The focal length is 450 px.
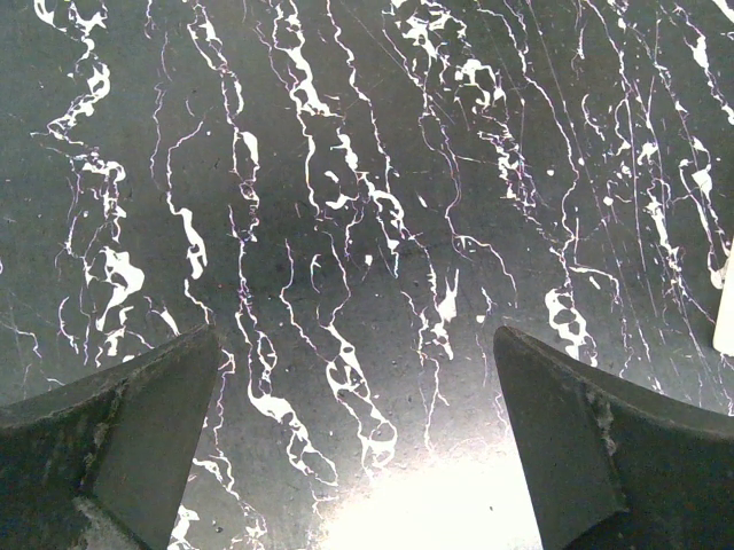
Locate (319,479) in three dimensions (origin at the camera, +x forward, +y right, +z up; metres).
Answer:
(0.303, -0.026, -0.136)

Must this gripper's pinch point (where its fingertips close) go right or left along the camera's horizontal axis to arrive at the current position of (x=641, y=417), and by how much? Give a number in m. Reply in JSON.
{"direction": "right", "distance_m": 0.047}

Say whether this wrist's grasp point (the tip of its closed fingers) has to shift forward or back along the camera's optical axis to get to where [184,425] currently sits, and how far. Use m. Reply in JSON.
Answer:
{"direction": "back", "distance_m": 0.029}

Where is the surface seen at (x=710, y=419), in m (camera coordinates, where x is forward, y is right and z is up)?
(0.073, 0.057, -0.023)

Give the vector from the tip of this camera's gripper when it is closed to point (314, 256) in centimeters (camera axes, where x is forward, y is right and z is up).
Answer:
(17.5, -3.0, 3.5)

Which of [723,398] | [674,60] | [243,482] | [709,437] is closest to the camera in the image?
[709,437]

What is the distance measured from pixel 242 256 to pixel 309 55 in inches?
6.51

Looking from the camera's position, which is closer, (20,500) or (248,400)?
(20,500)

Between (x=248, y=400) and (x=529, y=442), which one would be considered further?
(x=248, y=400)

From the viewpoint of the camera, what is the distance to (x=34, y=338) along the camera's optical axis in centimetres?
30.7

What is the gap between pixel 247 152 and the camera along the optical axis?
13.13 inches

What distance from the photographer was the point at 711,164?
349mm

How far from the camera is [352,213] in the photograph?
330mm

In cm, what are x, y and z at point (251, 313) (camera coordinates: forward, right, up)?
(31.6, -7.5, -2.4)

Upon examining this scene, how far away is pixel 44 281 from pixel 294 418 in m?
0.20

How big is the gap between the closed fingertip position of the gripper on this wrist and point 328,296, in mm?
173

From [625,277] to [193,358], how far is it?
1.053 ft

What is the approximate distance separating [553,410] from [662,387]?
0.28 m

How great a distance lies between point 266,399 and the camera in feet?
1.01

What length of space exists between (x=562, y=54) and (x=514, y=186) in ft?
0.40

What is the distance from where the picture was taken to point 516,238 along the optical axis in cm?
33.3

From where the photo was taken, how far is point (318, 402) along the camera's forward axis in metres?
0.31

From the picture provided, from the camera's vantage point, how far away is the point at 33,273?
0.31m

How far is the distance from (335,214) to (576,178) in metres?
0.19

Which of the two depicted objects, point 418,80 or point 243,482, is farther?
point 418,80

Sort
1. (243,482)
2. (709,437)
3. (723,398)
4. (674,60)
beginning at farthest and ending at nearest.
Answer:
(674,60) > (723,398) > (243,482) > (709,437)

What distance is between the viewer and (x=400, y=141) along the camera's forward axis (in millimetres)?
340
